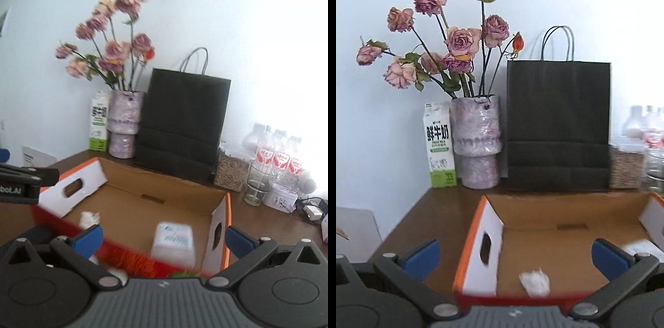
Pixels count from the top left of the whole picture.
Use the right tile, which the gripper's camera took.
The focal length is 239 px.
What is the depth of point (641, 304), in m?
0.056
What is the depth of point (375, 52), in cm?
44.3
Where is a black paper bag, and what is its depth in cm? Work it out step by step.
Position in the image: (559, 125)
Edge pixels: (506, 126), (609, 127)
Span in pixels = √((609 - 506)² + (127 - 126)²) = 103 px
True span ≈ 25.5 cm
Distance from the camera = focal length × true span / span in pixels = 239 × 25.5 / 103 = 59.2 cm
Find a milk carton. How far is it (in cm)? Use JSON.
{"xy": [439, 145], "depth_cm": 61.7}
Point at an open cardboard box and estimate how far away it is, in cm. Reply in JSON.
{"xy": [570, 217], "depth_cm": 44.2}
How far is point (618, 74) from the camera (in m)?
0.594
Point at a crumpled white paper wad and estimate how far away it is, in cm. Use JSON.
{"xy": [535, 283], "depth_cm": 30.0}
